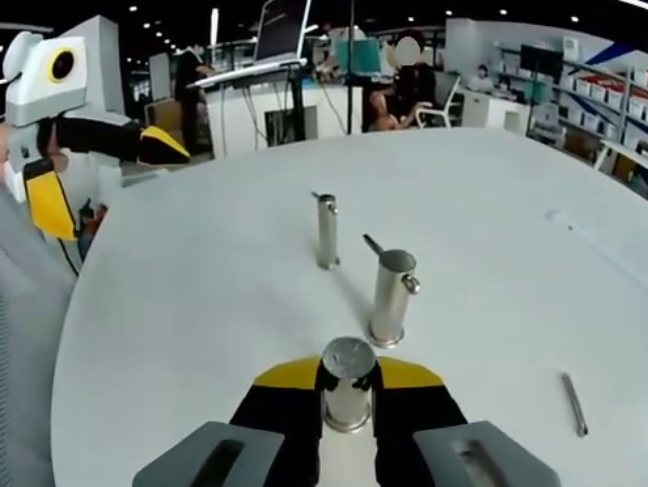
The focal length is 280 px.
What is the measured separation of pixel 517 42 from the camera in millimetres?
3005

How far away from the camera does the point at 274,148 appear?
537mm

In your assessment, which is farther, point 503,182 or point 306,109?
point 306,109

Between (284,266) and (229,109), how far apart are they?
1.809m

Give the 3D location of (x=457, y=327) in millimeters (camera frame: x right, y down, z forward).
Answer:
(94, 61, 176)

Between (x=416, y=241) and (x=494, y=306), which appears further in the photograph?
(x=416, y=241)

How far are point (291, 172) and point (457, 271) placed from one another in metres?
0.292

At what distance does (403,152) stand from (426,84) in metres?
2.009

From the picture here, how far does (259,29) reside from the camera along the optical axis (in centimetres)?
71.3

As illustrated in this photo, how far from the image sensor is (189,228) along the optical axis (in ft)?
0.977

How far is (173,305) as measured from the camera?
0.661ft

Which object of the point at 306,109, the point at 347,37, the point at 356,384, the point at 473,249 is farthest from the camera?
the point at 306,109

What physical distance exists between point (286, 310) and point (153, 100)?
4949 millimetres

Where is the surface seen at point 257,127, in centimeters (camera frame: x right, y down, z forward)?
(-47.5, -81.1, 180.0)

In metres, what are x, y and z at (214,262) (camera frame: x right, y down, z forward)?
(-0.103, 0.018, 0.246)

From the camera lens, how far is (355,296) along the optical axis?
20.8 cm

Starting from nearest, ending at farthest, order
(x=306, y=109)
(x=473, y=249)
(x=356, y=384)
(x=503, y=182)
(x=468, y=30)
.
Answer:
(x=356, y=384) → (x=473, y=249) → (x=503, y=182) → (x=306, y=109) → (x=468, y=30)

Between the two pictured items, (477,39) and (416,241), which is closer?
(416,241)

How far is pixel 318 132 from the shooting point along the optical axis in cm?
204.7

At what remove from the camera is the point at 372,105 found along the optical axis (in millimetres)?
2087

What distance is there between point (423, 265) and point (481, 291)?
5.7 centimetres

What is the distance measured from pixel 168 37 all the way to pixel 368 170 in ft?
16.207

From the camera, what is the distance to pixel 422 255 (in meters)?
0.245
